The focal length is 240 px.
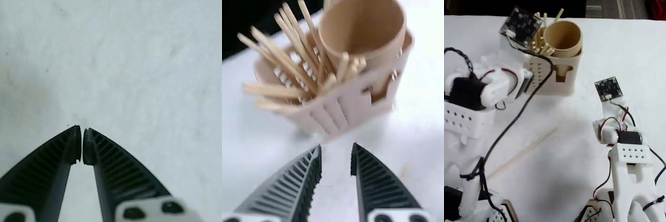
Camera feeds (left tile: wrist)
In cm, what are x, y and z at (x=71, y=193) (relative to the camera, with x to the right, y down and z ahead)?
(-3.0, 6.1, 17.5)

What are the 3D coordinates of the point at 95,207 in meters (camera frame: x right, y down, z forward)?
(-0.012, 0.073, 0.179)

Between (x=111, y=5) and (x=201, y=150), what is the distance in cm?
13.9

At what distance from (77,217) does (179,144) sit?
98mm

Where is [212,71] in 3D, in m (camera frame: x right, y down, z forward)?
(0.085, -0.034, 0.206)

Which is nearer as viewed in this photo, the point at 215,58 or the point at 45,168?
the point at 45,168

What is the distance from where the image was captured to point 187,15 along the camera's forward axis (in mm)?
203

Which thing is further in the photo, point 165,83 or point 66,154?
point 165,83

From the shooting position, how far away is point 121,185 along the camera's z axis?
92mm

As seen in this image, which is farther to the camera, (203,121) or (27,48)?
(203,121)

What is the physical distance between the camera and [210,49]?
0.677 ft

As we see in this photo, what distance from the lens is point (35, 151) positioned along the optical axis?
11.3cm

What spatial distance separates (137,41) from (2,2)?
0.106m

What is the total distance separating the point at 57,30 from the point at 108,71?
0.050 metres

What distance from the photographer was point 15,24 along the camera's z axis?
170 mm

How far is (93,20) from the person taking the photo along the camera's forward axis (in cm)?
18.4

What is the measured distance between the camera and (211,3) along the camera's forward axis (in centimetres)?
20.8

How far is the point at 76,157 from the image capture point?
132mm

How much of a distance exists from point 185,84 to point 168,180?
79 mm

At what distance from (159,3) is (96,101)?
0.097m

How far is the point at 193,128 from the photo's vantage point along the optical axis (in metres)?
0.200

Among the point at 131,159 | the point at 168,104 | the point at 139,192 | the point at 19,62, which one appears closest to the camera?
the point at 139,192

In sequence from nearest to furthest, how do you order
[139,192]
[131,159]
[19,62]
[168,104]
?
[139,192] < [131,159] < [19,62] < [168,104]
